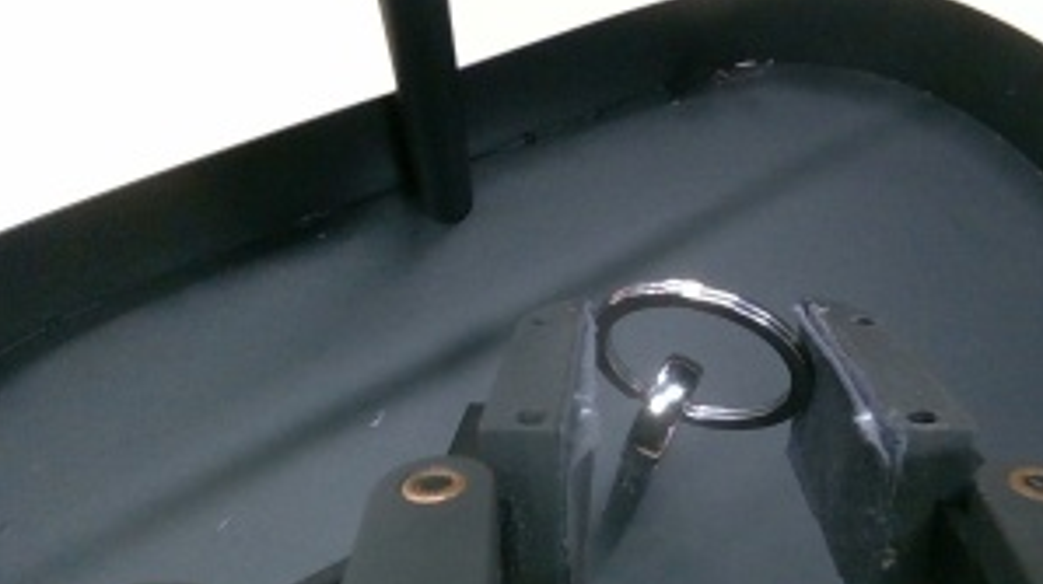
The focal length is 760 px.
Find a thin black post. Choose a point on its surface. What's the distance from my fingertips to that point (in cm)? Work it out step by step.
Where the fingertips would meet: at (688, 365), depth ~ 11.4 cm
Thin black post: at (418, 1), depth ~ 12.0 cm
Forward = object depth - fingertip depth = 12.0 - 11.4 = 0.6 cm
Right of the fingertips ~ -4.2 cm
Down from the fingertips ~ -5.7 cm
Distance = sqrt(forward**2 + right**2 + down**2) = sqrt(0.6**2 + (-4.2)**2 + (-5.7)**2) = 7.1 cm
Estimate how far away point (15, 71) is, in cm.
18.2
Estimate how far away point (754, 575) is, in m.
0.150
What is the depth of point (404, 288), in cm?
16.6
